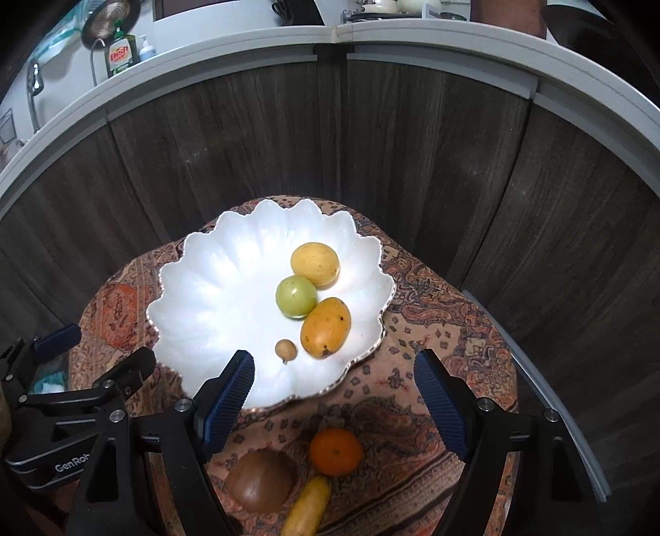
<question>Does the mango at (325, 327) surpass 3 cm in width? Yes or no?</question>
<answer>Yes.</answer>
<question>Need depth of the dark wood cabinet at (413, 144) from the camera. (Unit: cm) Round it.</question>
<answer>34 cm, roughly.</answer>
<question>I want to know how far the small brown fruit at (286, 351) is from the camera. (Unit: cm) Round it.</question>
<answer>It's about 26 cm away.</answer>
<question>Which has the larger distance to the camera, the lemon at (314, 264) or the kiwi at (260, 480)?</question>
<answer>Farther: the lemon</answer>
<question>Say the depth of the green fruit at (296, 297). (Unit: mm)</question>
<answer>It's 277 mm away.</answer>
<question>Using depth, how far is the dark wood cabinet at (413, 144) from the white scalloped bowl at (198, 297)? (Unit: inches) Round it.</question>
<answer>Approximately 15 in.</answer>
